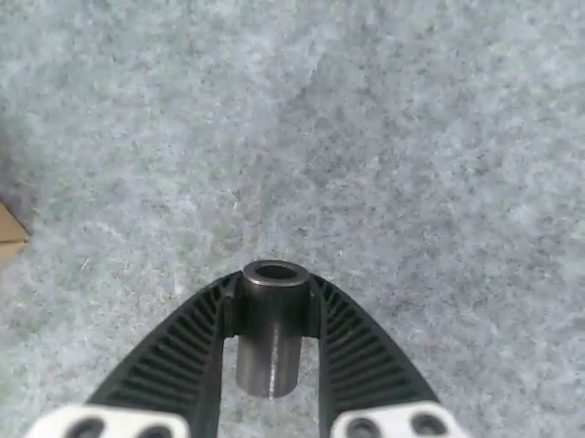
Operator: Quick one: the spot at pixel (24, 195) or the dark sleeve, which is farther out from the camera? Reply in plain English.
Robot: The spot at pixel (24, 195), I'd say.
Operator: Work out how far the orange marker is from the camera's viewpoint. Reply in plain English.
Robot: I can't see the orange marker here.
